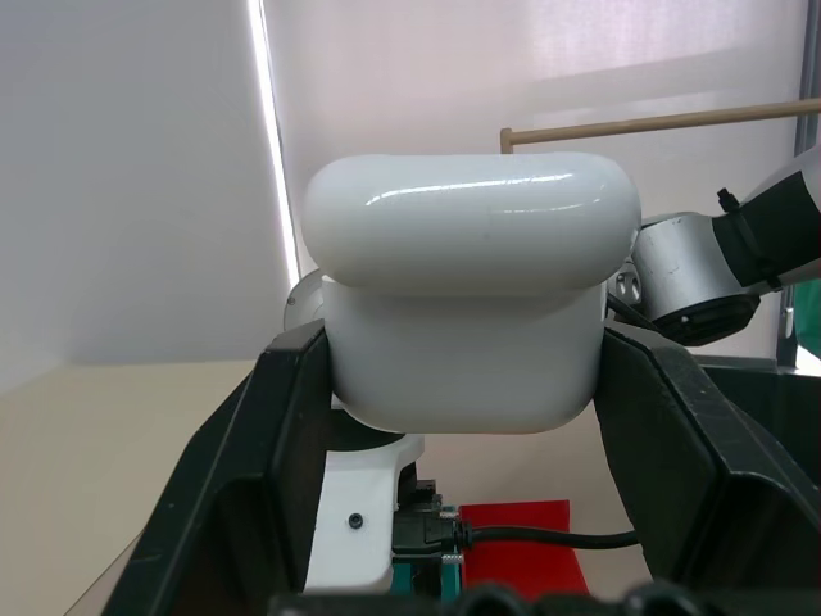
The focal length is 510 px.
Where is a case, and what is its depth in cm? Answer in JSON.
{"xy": [463, 333], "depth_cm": 8.8}
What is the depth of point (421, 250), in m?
0.073
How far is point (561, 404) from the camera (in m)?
0.091
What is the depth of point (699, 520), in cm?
6.3
